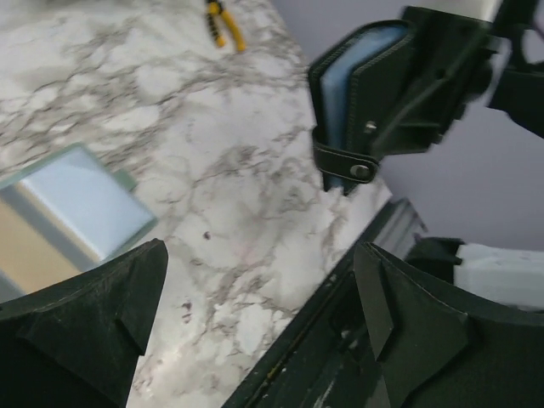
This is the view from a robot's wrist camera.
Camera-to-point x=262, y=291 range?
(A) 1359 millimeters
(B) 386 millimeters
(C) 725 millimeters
B

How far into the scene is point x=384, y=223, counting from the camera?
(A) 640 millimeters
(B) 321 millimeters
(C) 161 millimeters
A

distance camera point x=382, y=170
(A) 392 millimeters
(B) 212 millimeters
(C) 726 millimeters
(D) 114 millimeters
C

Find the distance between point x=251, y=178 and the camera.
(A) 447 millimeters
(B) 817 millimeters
A

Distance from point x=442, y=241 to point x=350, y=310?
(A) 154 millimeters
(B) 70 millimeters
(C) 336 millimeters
A

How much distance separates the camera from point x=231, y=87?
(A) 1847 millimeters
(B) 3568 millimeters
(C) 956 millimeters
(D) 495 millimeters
D

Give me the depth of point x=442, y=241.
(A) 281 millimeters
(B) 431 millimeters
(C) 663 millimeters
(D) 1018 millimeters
B

